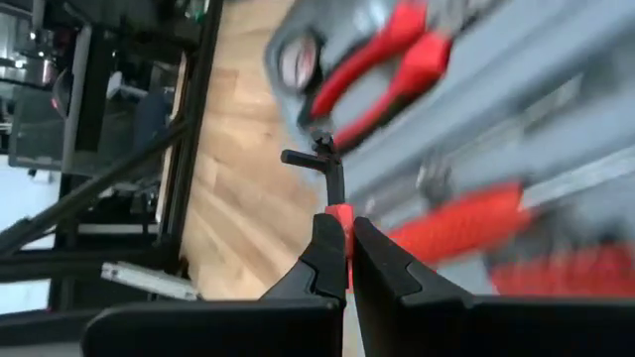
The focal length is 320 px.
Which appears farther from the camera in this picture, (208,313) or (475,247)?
(475,247)

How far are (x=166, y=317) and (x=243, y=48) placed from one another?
433mm

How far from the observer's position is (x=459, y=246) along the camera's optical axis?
17.0 centimetres

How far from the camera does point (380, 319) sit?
0.068 metres

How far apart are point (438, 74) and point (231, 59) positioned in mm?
335

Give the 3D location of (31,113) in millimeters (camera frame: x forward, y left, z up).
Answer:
(1926, 1722, 400)

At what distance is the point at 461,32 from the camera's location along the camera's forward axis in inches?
7.17

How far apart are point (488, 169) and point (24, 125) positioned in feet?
8.421

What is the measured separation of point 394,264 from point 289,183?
23.8 cm

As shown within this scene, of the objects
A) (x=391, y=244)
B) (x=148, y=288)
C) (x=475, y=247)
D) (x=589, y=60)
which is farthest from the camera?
(x=148, y=288)

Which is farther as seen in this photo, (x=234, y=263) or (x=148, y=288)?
(x=148, y=288)

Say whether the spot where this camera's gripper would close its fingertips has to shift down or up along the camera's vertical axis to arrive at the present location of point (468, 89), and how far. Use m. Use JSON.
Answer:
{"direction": "up", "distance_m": 0.068}

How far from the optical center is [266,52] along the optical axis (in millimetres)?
365

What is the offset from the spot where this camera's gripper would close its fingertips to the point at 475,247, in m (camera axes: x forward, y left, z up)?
(0.055, -0.071, -0.016)

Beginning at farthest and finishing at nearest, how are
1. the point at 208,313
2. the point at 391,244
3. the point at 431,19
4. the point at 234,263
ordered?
the point at 234,263
the point at 431,19
the point at 391,244
the point at 208,313

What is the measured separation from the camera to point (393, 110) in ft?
0.710

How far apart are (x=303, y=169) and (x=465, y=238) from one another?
0.515ft

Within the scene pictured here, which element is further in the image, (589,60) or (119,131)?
(119,131)

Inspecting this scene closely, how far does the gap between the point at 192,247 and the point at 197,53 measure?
30.2 centimetres

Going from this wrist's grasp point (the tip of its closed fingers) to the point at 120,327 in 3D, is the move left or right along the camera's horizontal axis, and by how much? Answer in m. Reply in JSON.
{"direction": "left", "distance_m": 0.031}

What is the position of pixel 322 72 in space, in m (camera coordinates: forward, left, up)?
(0.278, -0.006, 0.092)

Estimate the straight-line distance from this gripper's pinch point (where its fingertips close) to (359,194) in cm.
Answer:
12.6

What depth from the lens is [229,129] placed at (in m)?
0.427

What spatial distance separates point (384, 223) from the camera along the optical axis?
214 millimetres

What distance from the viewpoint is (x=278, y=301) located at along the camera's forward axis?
3.7cm

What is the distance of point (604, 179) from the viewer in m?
0.129

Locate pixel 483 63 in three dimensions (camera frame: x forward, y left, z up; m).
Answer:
(0.171, -0.089, 0.062)
